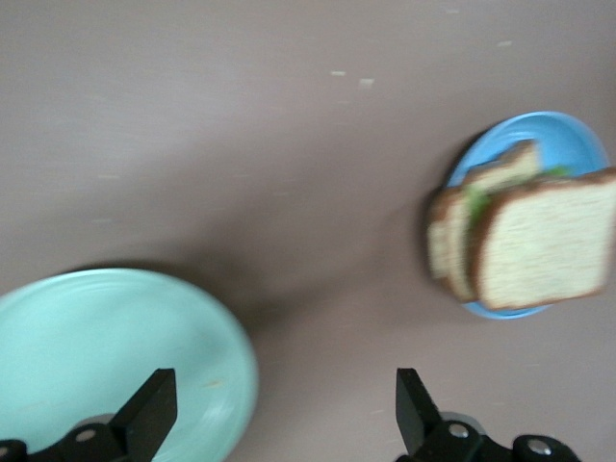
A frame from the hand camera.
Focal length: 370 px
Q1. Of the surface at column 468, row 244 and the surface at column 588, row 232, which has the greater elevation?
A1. the surface at column 588, row 232

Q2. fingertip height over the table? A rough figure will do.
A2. around 6 inches

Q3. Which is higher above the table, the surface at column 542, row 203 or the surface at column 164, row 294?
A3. the surface at column 542, row 203

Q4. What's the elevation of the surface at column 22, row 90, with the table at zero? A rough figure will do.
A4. around 0 inches

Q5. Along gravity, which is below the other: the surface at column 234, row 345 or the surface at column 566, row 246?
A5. the surface at column 234, row 345

